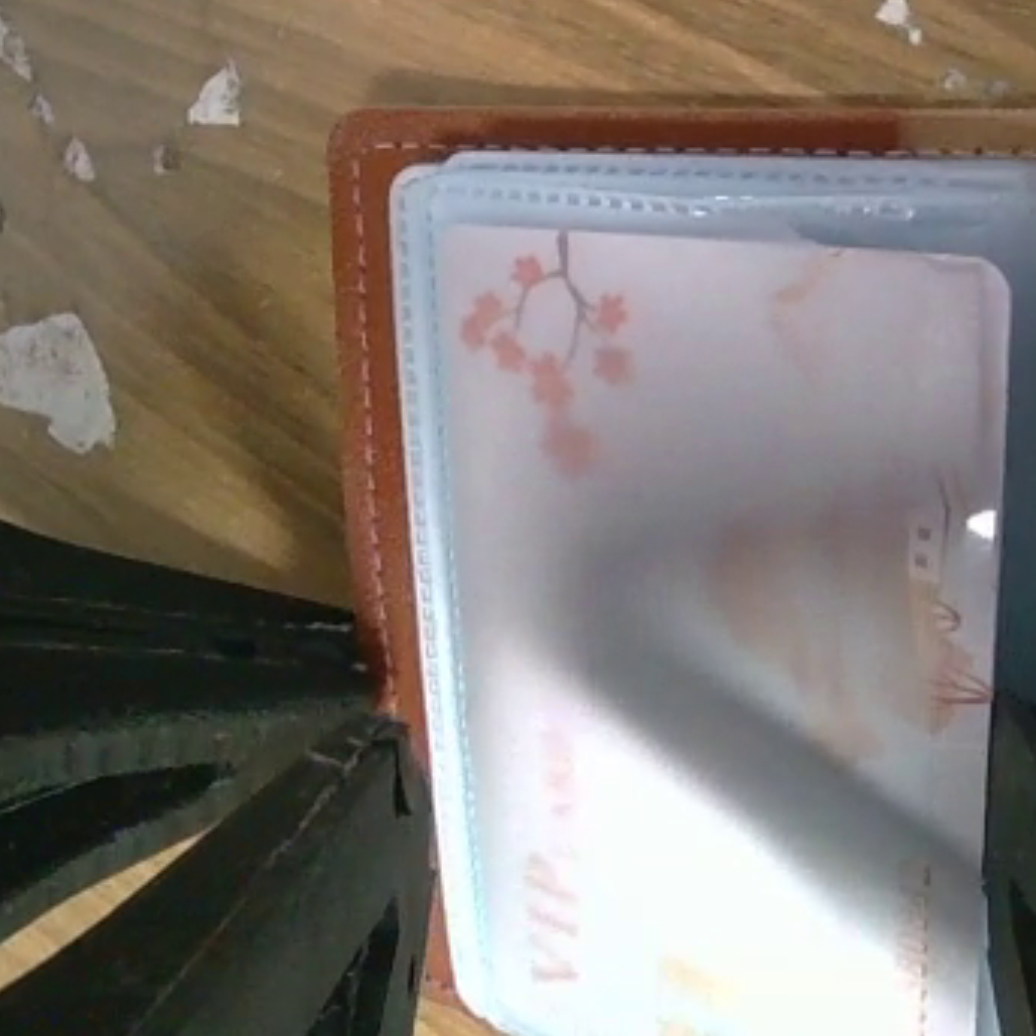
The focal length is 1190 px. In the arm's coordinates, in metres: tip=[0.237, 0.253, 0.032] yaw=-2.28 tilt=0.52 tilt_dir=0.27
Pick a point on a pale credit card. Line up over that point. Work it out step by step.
Pale credit card: pixel (708, 608)
Where the gripper would land: (746, 729)
Gap right in the image: about -0.004 m
Gap up in the image: about 0.011 m
Image right, in the arm's axes = (cos(yaw), sin(yaw)) = (cos(-2.28), sin(-2.28)) = (-0.651, -0.759)
Image up, in the arm's axes = (-sin(yaw), cos(yaw)) = (0.759, -0.651)
Move = gap right * image right + gap up * image up = -0.004 * (-0.651, -0.759) + 0.011 * (0.759, -0.651) = (0.011, -0.004) m
Goal = tip + move = (0.237, 0.253) + (0.011, -0.004) = (0.248, 0.249) m
Distance to move = sqrt(0.011^2 + (-0.004)^2) = 0.012 m
Lined up before moving (within 0.02 m)? 0.012 < 0.02, so yes
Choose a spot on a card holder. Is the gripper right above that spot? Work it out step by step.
Card holder: pixel (949, 363)
Where the gripper would land: (746, 729)
Gap right in the image: about 0.017 m
Gap up in the image: about 0.033 m
Image right, in the arm's axes = (cos(yaw), sin(yaw)) = (cos(-2.28), sin(-2.28)) = (-0.651, -0.759)
Image up, in the arm's axes = (-sin(yaw), cos(yaw)) = (0.759, -0.651)
Move = gap right * image right + gap up * image up = 0.017 * (-0.651, -0.759) + 0.033 * (0.759, -0.651) = (0.014, -0.034) m
Goal = tip + move = (0.237, 0.253) + (0.014, -0.034) = (0.251, 0.219) m
Distance to move = sqrt(0.014^2 + (-0.034)^2) = 0.037 m
Lined up (within 0.02 m)? 0.037 >= 0.02, so no
